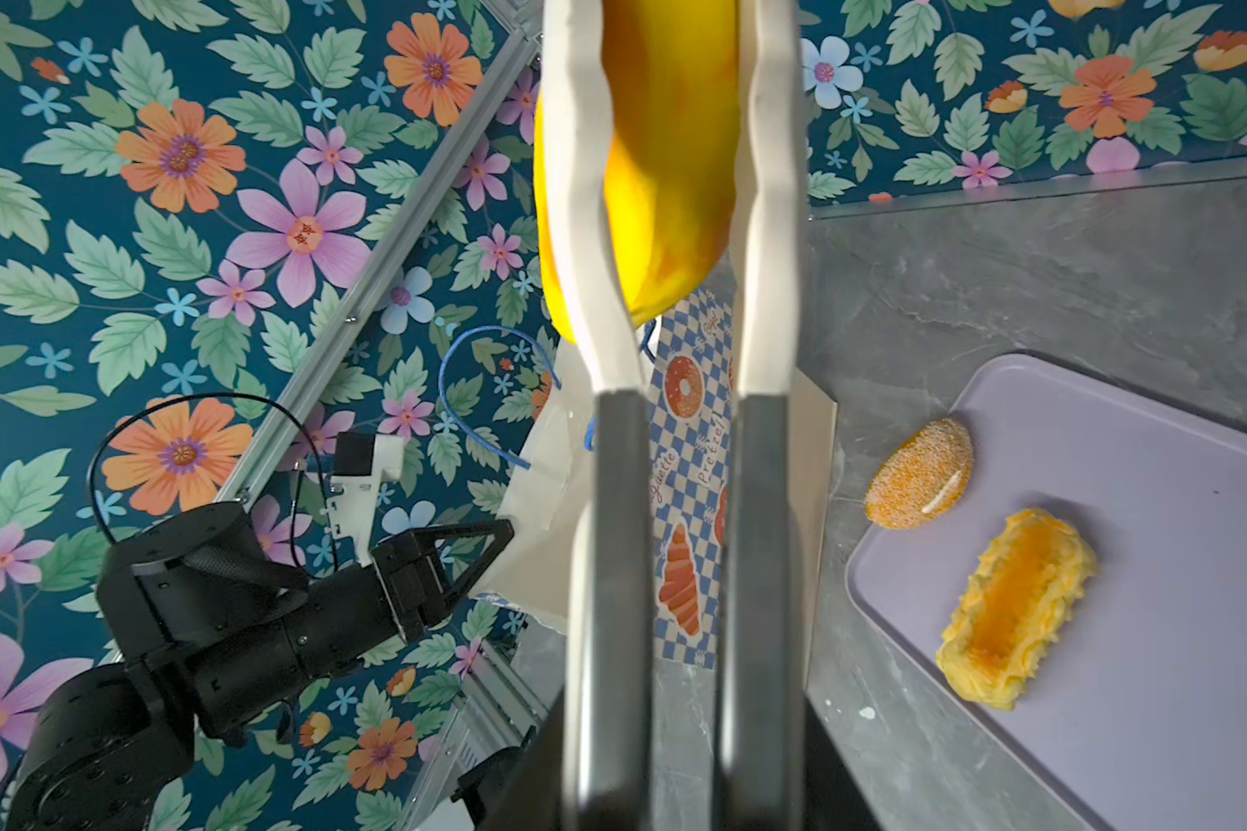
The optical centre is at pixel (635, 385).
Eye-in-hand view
I need the 3D location of the smooth yellow-orange bread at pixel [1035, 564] in the camera's coordinate frame (x right, y down, z forward). What is it in millimeters? -> (262, 127, 403)
